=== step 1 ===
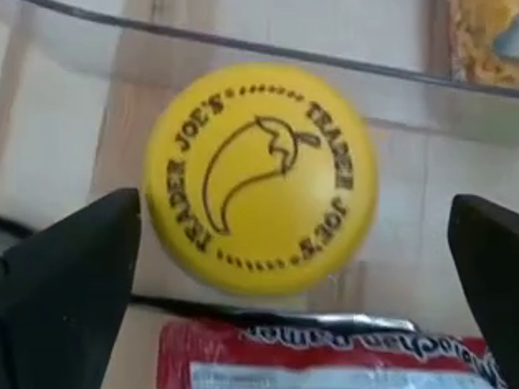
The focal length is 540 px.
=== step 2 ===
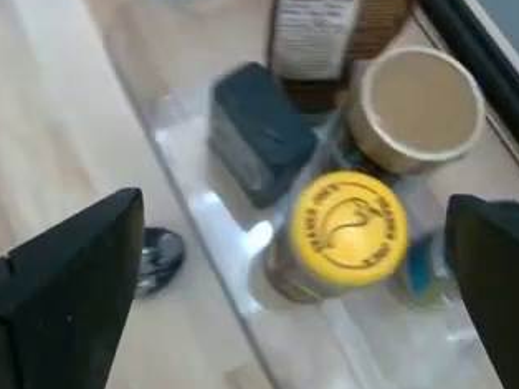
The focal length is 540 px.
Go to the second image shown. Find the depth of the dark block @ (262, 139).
roughly 26.7 centimetres
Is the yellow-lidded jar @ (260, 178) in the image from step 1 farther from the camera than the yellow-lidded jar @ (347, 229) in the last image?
no
